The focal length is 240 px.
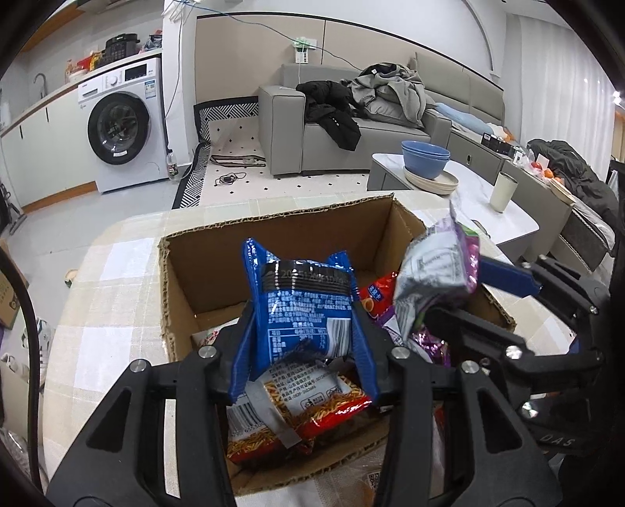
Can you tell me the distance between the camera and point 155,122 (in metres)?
1.671

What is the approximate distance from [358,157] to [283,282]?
7.097ft

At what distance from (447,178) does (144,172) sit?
97.39 inches

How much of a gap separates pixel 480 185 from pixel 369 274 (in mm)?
1252

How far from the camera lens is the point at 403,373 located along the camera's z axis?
6.3 centimetres

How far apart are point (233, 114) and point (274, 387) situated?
2.867m

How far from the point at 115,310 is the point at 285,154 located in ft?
6.238

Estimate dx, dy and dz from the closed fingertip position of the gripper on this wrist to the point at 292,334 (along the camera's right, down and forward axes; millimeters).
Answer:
(-5, 1, -38)

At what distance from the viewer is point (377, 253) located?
0.318m

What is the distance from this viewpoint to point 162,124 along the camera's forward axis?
1718mm

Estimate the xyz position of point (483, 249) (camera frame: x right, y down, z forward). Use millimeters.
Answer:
(414, 9, 449)

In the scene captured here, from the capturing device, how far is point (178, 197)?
5.895 ft

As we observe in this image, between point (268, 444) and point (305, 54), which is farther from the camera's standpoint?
point (305, 54)

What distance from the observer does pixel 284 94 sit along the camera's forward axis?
1604 millimetres

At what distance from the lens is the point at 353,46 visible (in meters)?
2.058

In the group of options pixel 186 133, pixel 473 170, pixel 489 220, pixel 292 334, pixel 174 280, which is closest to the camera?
pixel 292 334

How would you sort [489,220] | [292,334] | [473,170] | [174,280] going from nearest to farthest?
[292,334] → [174,280] → [489,220] → [473,170]

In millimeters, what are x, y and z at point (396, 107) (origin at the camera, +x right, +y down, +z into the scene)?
(881, -1336, 1931)

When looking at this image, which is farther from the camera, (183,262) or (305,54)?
(305,54)

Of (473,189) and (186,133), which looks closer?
(473,189)

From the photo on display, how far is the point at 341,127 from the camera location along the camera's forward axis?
1.787 metres

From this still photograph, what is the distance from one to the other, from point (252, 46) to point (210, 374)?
2959 mm

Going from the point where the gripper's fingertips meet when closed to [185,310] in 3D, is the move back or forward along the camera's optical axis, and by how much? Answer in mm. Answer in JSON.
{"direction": "forward", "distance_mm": 73}

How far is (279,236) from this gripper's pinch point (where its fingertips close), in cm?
11.8

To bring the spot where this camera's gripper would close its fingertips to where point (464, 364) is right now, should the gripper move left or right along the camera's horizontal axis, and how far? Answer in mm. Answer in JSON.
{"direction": "right", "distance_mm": 56}

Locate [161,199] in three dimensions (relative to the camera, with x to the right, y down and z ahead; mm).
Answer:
(-1235, -395, 1767)

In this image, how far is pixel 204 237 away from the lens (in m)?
0.201
